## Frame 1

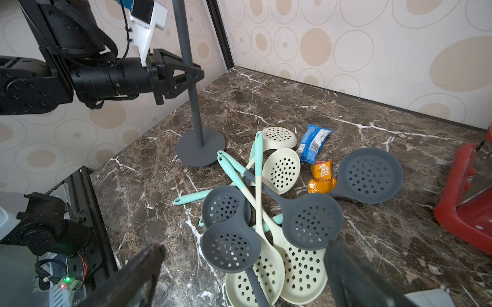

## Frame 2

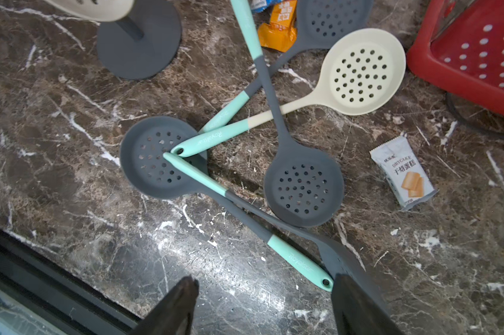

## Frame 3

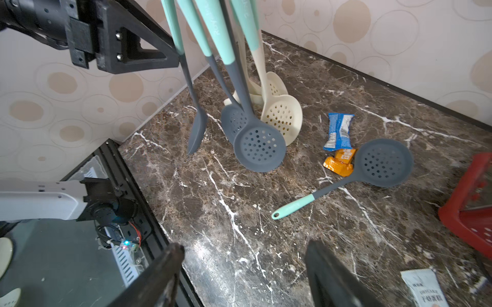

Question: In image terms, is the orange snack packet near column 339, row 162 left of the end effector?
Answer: No.

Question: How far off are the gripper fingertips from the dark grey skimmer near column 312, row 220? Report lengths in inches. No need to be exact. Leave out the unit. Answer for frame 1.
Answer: 10

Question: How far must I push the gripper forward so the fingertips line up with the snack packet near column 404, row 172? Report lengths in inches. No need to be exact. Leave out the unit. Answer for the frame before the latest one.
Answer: 7

